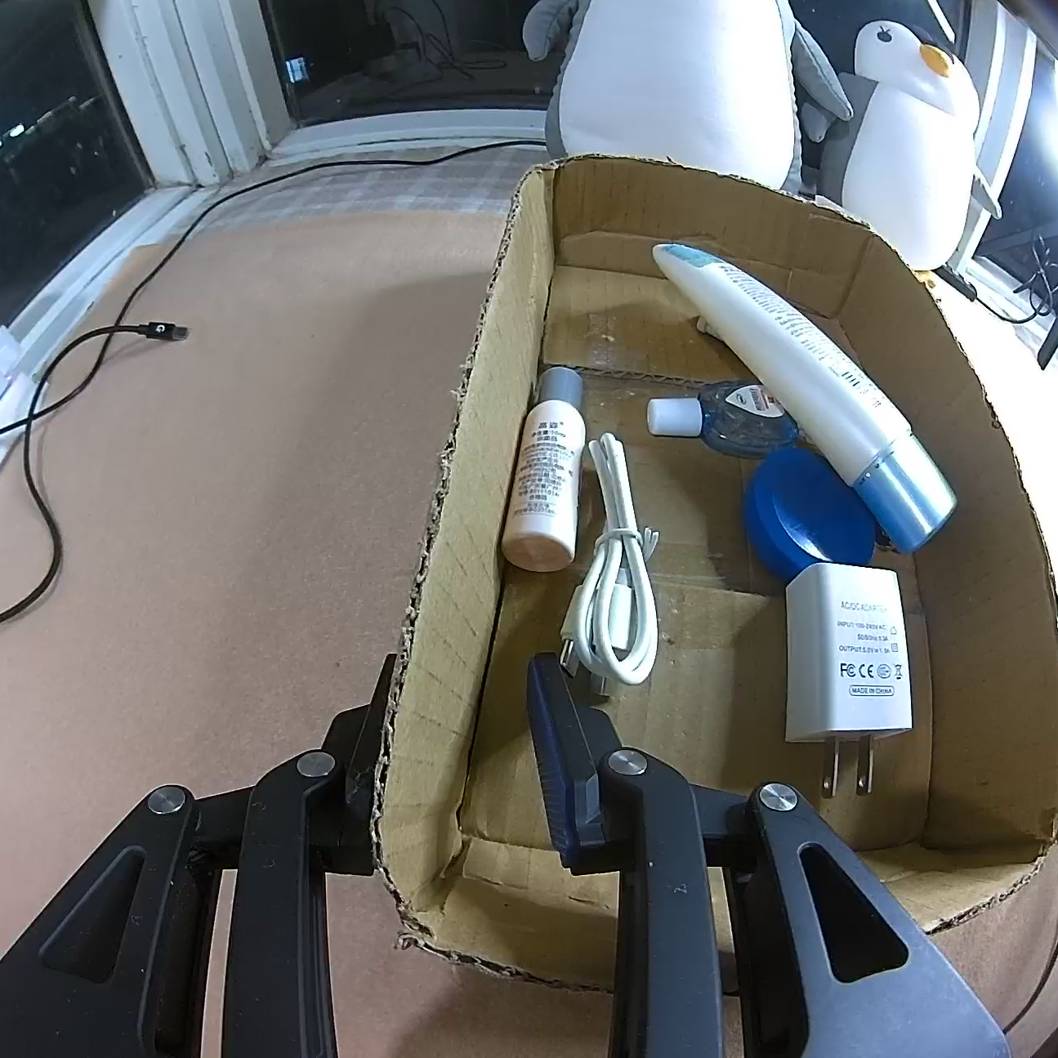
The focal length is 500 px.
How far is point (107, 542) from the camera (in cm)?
17.3
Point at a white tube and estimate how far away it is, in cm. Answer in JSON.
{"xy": [792, 363], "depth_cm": 12.6}
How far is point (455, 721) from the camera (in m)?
0.103
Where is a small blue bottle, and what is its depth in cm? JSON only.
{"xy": [735, 408], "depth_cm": 14.9}
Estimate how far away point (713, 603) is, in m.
0.135
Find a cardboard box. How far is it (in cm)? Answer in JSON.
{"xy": [466, 485], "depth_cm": 10.1}
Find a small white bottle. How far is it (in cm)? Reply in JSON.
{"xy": [547, 470], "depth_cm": 13.8}
